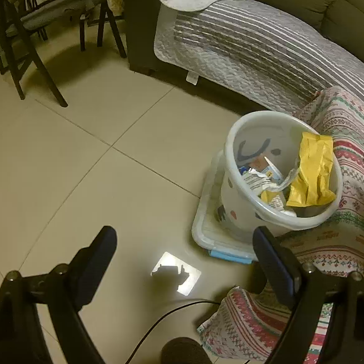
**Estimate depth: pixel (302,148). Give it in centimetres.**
Around 23.7 centimetres.

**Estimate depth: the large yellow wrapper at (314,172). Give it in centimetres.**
Around 22.1 centimetres.

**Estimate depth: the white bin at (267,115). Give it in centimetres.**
Around 26.3 centimetres.

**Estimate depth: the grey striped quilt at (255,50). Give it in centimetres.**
Around 42.5 centimetres.

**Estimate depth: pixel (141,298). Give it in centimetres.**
Around 39.5 centimetres.

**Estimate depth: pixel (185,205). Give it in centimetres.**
Around 51.0 centimetres.

